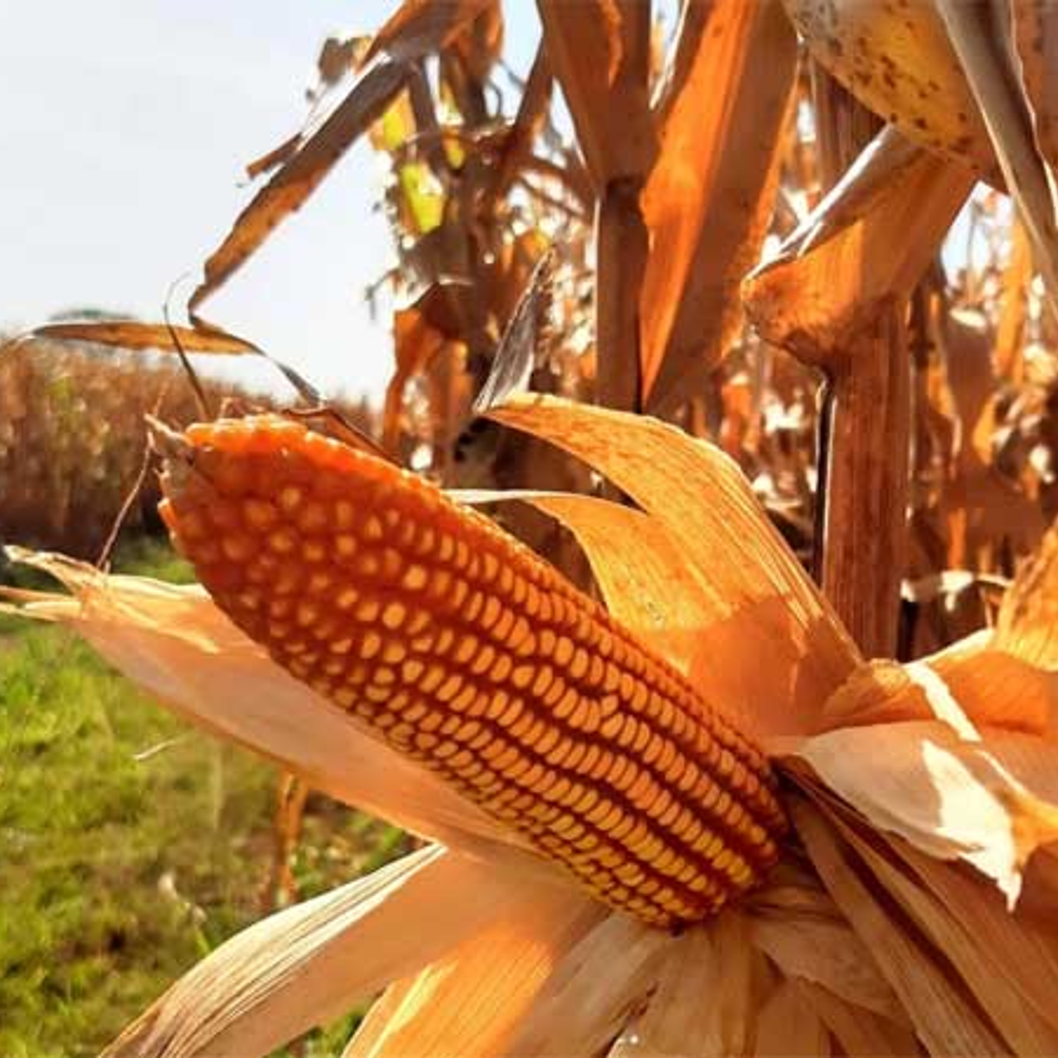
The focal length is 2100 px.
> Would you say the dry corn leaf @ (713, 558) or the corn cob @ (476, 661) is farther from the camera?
The dry corn leaf
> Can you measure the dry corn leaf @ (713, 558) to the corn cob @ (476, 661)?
3.7 in
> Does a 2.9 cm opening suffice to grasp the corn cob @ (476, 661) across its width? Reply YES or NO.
NO
